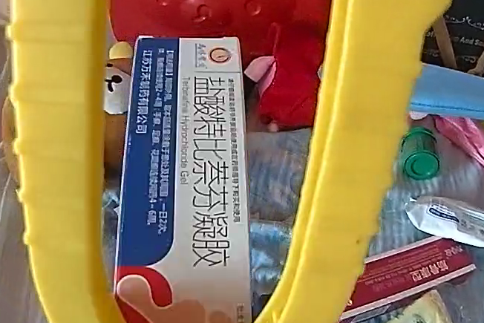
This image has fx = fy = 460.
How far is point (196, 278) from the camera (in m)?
0.12
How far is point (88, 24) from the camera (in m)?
0.05
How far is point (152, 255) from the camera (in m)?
0.13
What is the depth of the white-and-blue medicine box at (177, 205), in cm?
13.4
